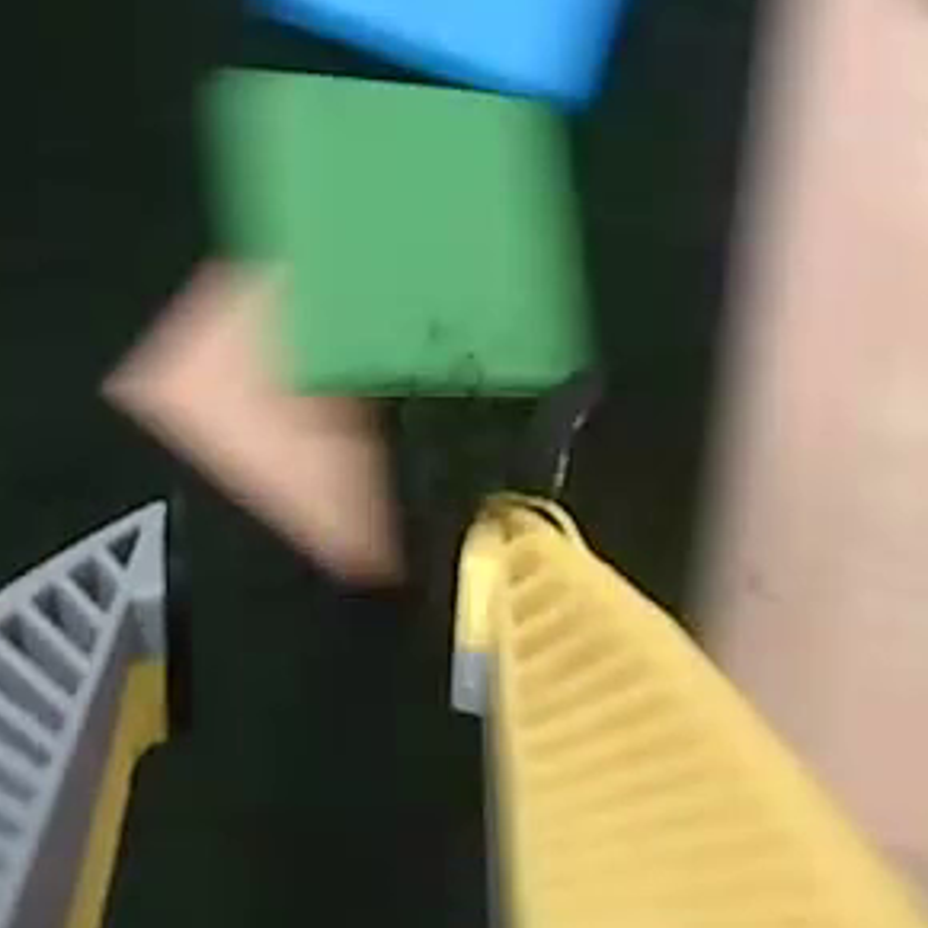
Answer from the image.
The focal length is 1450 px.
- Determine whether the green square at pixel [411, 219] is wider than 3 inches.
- No
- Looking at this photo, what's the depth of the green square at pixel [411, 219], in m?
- Approximately 0.173 metres
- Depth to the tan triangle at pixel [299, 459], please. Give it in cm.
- Approximately 17.5 centimetres
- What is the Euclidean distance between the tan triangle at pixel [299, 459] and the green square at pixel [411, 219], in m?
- Approximately 0.032 metres
